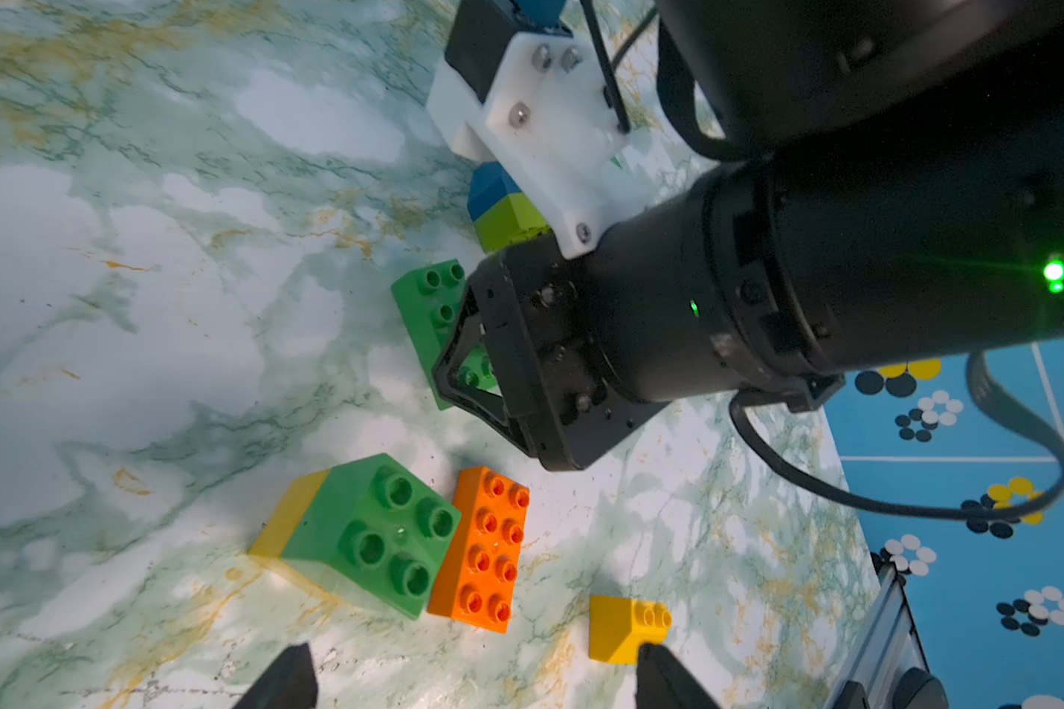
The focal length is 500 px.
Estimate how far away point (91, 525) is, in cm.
15.8
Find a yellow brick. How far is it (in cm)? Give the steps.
Position in the image: (627, 623)
Edges: (590, 629), (668, 634)
Apparent span = sqrt((668 - 590)^2 + (634 - 629)^2) = 78 px
Actual span ≈ 4.1 cm
Distance from the camera = focal length * actual span / apparent span = 500 * 4.1 / 78 = 26.3 cm
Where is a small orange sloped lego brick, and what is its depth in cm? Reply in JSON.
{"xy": [474, 588], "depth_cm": 21.4}
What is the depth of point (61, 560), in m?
0.152
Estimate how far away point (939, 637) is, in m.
0.588
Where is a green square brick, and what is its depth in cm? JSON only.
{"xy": [375, 530], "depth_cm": 13.0}
